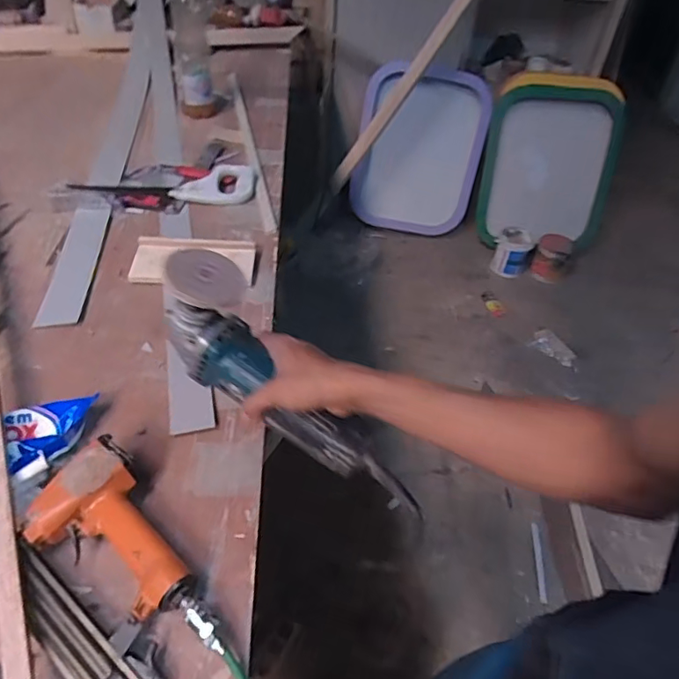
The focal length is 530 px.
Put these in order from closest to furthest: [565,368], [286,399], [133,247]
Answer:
[286,399] < [133,247] < [565,368]

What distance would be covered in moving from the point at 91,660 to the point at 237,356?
0.974ft

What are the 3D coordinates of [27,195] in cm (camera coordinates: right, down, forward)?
(-60.2, -27.8, 102.2)

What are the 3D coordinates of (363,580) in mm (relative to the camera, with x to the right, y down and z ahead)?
(64, 636, 1395)

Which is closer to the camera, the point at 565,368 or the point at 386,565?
the point at 386,565

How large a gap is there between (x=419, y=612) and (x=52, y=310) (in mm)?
1138

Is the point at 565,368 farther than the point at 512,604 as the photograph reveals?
Yes

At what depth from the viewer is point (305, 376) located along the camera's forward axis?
480 millimetres

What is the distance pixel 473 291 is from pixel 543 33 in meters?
1.230

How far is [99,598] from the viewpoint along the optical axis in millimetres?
529

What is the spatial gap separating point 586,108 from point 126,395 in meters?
2.235

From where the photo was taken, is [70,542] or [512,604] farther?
[512,604]

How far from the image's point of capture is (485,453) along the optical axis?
0.443m

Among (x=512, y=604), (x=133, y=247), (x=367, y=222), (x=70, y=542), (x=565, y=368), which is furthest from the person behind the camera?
(x=367, y=222)

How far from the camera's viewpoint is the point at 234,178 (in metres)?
1.101

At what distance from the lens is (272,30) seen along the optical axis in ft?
5.766

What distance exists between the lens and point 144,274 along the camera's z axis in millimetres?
863

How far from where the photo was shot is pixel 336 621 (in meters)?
1.319

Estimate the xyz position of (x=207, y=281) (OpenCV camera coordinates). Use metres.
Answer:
(-0.124, -0.054, 0.498)

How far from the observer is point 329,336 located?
1.930m

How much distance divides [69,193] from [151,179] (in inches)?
6.26

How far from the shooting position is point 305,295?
79.18 inches

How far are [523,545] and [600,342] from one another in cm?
98.3
